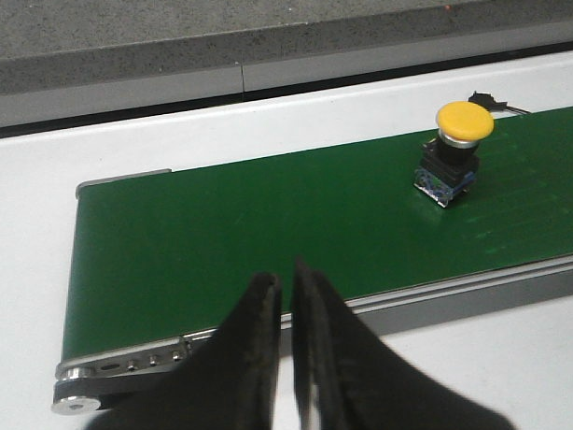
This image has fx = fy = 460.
[request] Can you tell me whether the point at column 319, row 166 or the point at column 378, row 41 is closer to the camera?
a: the point at column 378, row 41
b: the point at column 319, row 166
[reply] b
[request] Is the point at column 512, row 293 farther from the camera than the point at column 198, row 333?
a: No
b: Yes
[reply] b
[request] distance from the point at column 378, row 41 to the point at column 65, row 270?
a: 154 centimeters
b: 80 centimeters
c: 21 centimeters
d: 41 centimeters
[reply] d
[request] Distance of the point at column 65, row 270 from the lens?
a: 196 centimeters
b: 19 centimeters
c: 90 centimeters
d: 41 centimeters
[reply] d
[request] Distance between the point at column 70, row 170 and the point at column 512, row 293 please
a: 17 centimeters
b: 44 centimeters
c: 11 centimeters
d: 28 centimeters
[reply] b
